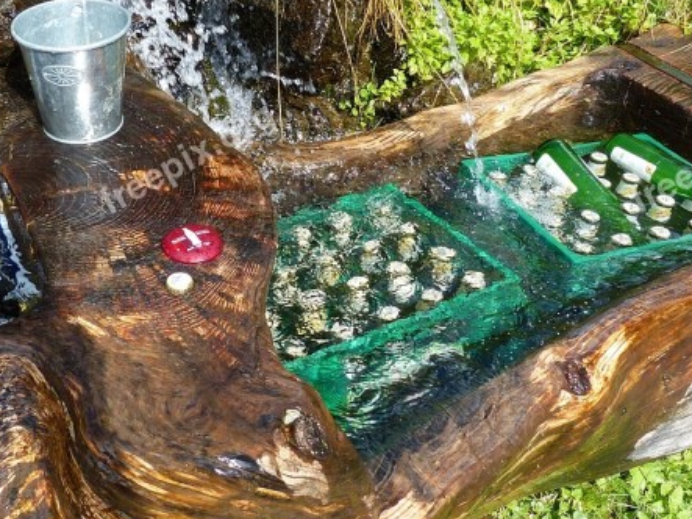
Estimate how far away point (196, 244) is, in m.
2.152
